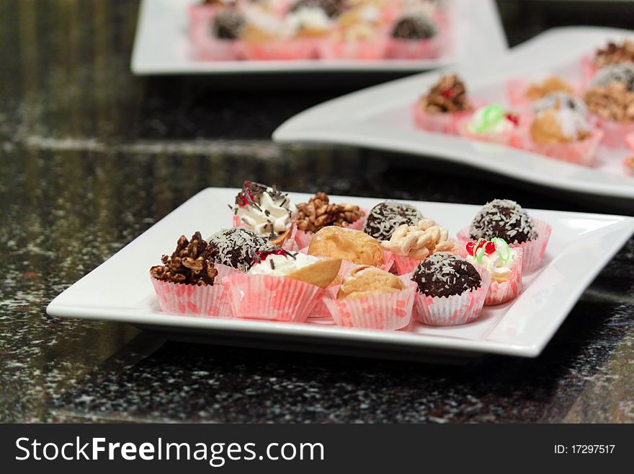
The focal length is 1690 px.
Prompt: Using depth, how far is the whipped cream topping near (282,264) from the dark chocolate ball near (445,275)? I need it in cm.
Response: distance from the whipped cream topping near (282,264) to the dark chocolate ball near (445,275) is roughly 7 cm

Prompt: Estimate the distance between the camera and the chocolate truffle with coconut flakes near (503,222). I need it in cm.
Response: The camera sees the chocolate truffle with coconut flakes near (503,222) at a depth of 82 cm.

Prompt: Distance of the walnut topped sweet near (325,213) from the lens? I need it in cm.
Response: In camera coordinates, the walnut topped sweet near (325,213) has a depth of 85 cm.

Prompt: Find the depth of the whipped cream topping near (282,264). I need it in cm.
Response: The camera is separated from the whipped cream topping near (282,264) by 76 cm.

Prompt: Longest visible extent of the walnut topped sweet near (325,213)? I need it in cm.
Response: At full length, the walnut topped sweet near (325,213) measures close to 3 cm.

